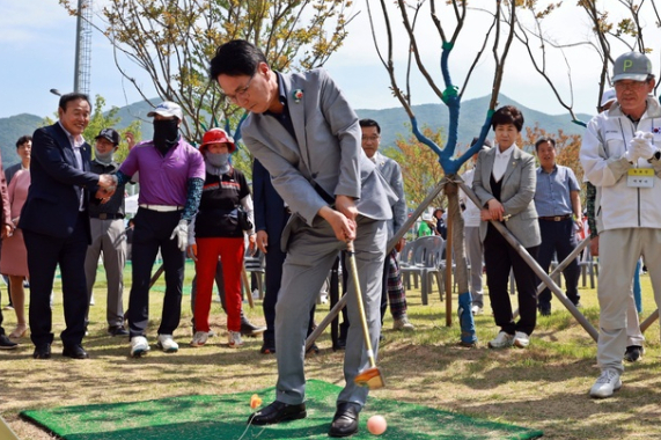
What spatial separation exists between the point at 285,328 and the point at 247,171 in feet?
64.6

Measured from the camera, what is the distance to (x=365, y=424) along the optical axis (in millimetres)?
4349

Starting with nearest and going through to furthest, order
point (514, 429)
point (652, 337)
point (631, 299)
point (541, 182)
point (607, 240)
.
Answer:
point (514, 429), point (607, 240), point (631, 299), point (652, 337), point (541, 182)

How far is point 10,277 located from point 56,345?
1226 mm

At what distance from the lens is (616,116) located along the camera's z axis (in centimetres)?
533

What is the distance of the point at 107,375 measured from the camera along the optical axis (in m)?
6.01

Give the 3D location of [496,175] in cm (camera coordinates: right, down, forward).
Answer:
(141, -38, 714)

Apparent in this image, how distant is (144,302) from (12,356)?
1.14m

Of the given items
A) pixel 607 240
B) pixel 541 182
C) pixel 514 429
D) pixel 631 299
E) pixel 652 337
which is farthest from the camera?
pixel 541 182

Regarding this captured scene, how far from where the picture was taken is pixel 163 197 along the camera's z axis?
22.6ft

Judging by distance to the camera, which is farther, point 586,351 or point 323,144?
point 586,351

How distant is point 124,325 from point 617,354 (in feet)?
16.4

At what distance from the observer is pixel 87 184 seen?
258 inches

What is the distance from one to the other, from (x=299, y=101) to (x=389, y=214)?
807 millimetres

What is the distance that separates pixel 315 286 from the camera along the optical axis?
443cm

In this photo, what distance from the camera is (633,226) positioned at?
5.11m

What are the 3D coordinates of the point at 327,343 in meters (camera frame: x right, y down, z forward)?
(-0.03, 1.12, 7.62)

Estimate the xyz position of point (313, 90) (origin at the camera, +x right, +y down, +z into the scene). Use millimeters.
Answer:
(-88, -656, 4258)

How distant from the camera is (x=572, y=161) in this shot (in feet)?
118

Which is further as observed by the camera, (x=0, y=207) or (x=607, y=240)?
(x=0, y=207)

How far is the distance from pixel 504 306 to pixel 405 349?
910 mm

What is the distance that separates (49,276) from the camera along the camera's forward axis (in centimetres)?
664

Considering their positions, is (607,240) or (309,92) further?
(607,240)
